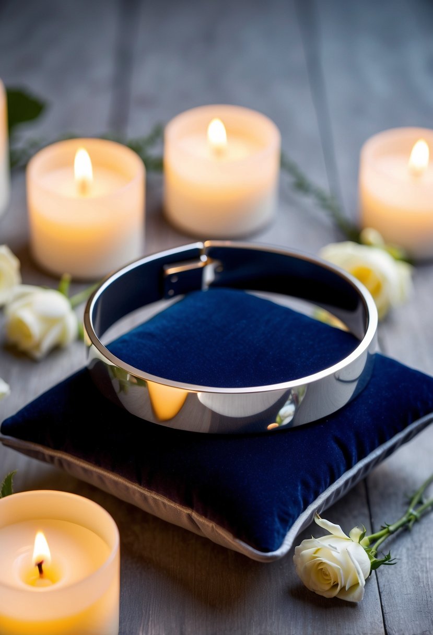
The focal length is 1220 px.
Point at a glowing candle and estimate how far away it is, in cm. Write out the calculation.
Location: (86, 208)
Edge pixels: (84, 279), (88, 139)
Size in pixels = √((88 - 84)² + (279 - 139)²) = 140 px
Actual size ≈ 5.1 cm
Depth = focal length × actual size / size in pixels = 1220 × 5.1 / 140 = 44.4 cm
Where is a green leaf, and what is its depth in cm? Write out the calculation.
Location: (22, 107)
Edge pixels: (9, 135), (32, 94)
Size in pixels = √((32 - 9)² + (135 - 94)²) = 47 px
Actual size ≈ 1.9 cm
Depth = focal length × actual size / size in pixels = 1220 × 1.9 / 47 = 49.3 cm
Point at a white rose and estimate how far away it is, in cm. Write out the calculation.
Location: (373, 272)
Edge pixels: (330, 244), (407, 296)
Size in pixels = √((407 - 330)² + (296 - 244)²) = 93 px
Actual size ≈ 3.2 cm
Depth = focal length × actual size / size in pixels = 1220 × 3.2 / 93 = 42.0 cm
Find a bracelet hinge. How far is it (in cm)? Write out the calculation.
Location: (189, 275)
Edge pixels: (164, 285), (220, 264)
Size in pixels = √((220 - 164)² + (285 - 264)²) = 60 px
Actual size ≈ 2.0 cm
Depth = focal length × actual size / size in pixels = 1220 × 2.0 / 60 = 40.7 cm
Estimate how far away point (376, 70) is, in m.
0.595
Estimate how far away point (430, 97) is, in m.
0.569
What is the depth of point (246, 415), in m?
0.335
